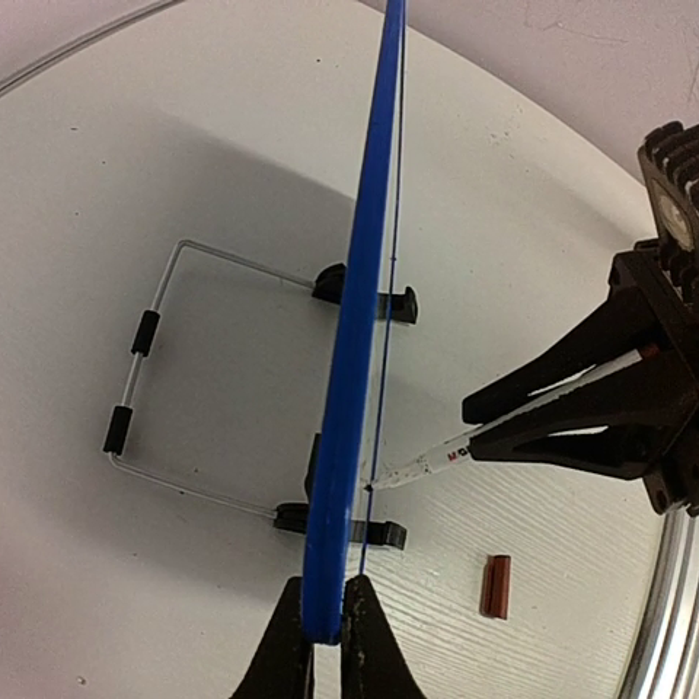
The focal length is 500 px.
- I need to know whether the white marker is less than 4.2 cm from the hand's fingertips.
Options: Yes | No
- No
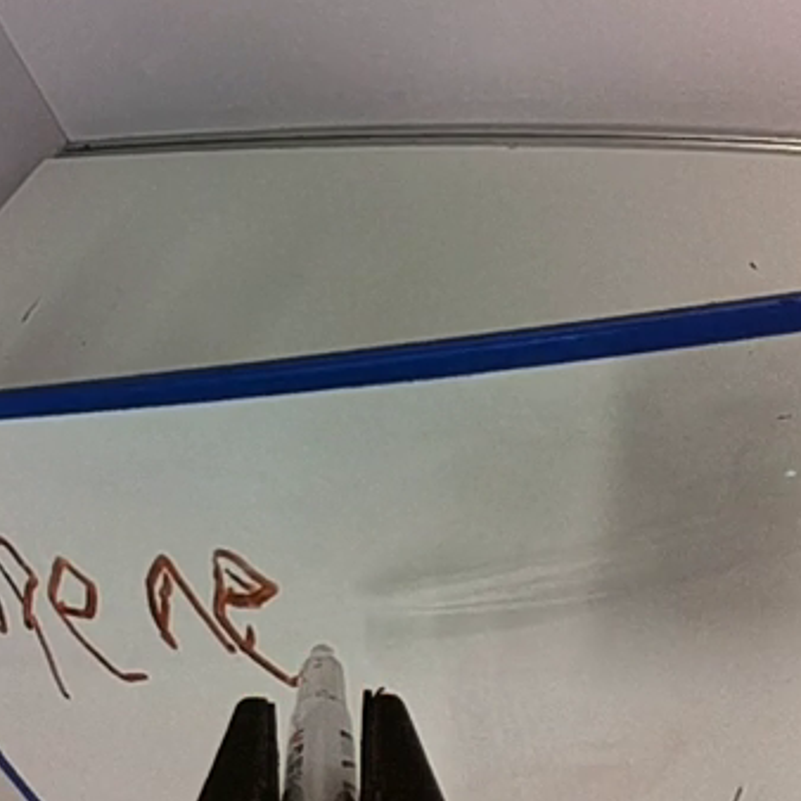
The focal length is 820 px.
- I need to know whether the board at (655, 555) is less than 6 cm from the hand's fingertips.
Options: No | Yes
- No
